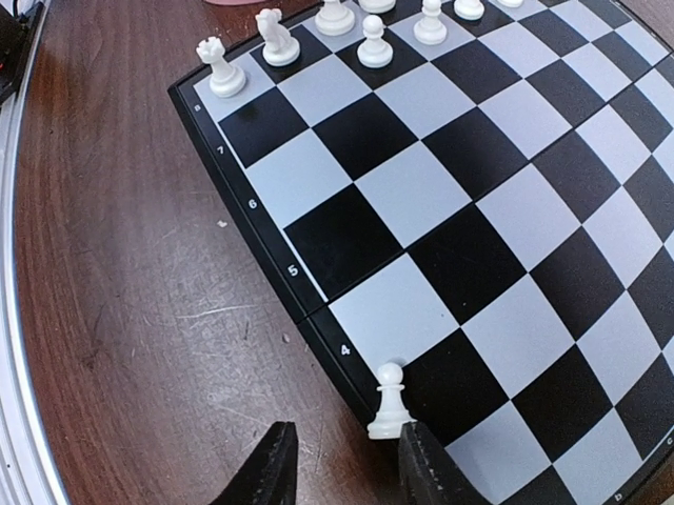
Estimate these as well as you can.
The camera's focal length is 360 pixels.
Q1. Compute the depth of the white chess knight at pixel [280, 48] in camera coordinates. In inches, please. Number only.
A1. 5.7

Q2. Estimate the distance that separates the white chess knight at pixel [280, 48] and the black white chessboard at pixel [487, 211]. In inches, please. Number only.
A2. 4.5

